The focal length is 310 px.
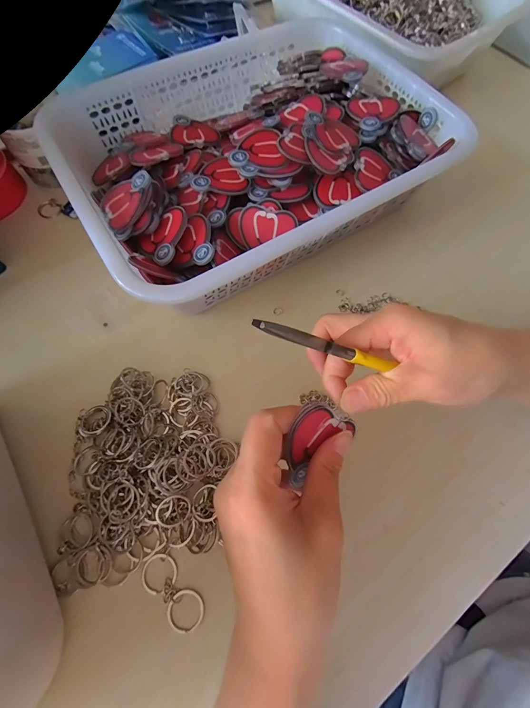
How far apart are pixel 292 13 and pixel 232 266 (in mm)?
459

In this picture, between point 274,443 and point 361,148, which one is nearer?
point 274,443

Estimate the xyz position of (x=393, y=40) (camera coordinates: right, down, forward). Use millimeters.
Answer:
(144, -352, 345)

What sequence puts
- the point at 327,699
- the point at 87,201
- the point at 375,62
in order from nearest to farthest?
the point at 327,699 < the point at 87,201 < the point at 375,62

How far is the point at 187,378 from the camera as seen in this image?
10.51 inches

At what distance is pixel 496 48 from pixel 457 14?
0.474ft

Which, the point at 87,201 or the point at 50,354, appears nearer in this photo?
the point at 87,201

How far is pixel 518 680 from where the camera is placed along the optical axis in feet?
0.643

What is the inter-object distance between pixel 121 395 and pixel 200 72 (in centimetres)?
35.4

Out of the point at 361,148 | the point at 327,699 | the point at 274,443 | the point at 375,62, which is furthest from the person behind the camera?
the point at 375,62

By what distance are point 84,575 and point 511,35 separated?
0.816m

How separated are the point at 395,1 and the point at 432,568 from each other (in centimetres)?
66.3

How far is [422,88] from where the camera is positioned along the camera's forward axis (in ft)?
1.015

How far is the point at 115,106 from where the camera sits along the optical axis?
1.038 feet

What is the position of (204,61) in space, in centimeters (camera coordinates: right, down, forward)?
(-6.5, -31.5, 33.1)

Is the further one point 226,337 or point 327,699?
point 226,337

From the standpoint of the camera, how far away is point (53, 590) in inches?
8.08

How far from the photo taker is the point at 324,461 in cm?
17.3

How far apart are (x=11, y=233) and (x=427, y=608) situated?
1.697 ft

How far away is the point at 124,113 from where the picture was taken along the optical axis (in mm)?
324

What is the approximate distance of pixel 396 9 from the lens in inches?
16.27

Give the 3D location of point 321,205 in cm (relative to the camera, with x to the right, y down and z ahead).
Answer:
(5.2, -13.5, 27.9)

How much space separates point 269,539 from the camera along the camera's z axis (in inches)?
5.34
